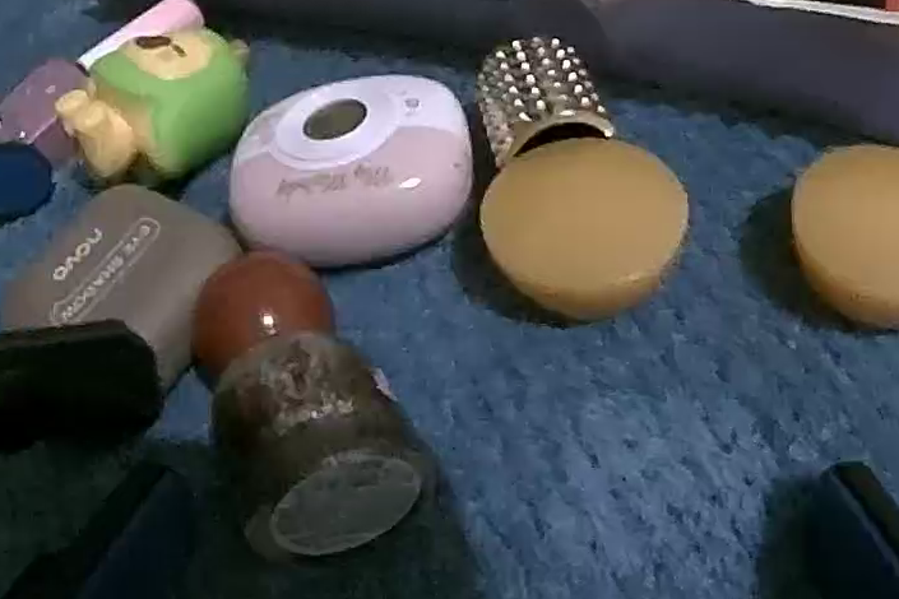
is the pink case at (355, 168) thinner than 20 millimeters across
no
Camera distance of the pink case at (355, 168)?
145 millimeters
